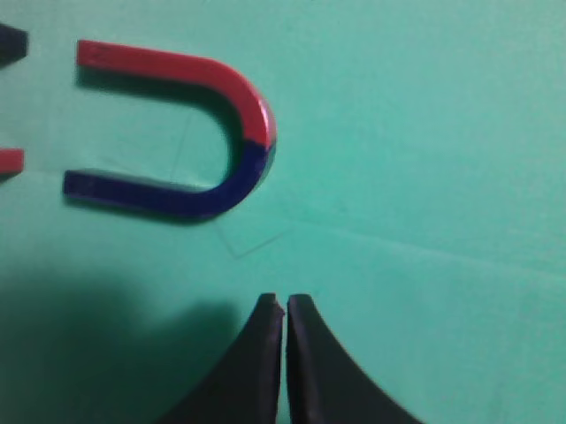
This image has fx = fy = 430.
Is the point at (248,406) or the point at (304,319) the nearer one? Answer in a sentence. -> The point at (248,406) is the nearer one.
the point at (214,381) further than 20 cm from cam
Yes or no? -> no
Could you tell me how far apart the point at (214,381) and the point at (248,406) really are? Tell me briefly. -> 1.1 cm
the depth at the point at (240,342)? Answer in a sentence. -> The depth is 8.7 cm.
